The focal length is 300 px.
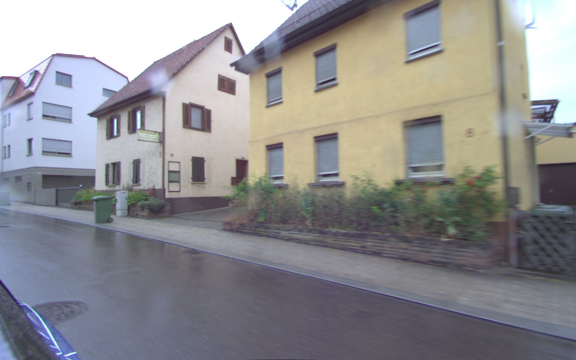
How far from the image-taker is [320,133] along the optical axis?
27.4ft

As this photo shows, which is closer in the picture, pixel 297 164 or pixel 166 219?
pixel 297 164

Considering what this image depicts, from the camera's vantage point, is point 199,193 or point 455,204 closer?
point 455,204

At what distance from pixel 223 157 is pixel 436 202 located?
12807 mm

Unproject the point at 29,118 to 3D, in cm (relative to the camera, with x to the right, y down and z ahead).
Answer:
(-2082, -482, 2450)

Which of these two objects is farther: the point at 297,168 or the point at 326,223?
the point at 297,168

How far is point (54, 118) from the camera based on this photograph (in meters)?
24.8

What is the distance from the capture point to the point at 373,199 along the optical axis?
6708 millimetres

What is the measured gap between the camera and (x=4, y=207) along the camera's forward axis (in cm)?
2203

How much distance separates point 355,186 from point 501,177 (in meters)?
3.23

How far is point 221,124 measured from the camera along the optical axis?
54.7 ft

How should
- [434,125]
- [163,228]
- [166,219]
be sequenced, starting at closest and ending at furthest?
[434,125] → [163,228] → [166,219]

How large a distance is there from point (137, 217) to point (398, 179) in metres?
11.3

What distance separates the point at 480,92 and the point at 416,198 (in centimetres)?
231

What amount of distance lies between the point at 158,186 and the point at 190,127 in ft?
10.8

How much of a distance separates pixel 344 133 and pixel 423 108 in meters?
2.03

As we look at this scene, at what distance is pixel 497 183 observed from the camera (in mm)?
4943

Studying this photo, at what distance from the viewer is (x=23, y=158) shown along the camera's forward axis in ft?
81.0

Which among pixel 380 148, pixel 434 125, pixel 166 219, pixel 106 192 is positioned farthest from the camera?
pixel 106 192

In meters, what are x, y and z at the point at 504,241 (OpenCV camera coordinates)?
(3.70, 1.01, 5.02)

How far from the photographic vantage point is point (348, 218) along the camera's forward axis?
23.2 feet

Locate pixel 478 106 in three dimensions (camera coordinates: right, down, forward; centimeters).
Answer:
(371, -134, 567)

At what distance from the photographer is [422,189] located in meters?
6.30
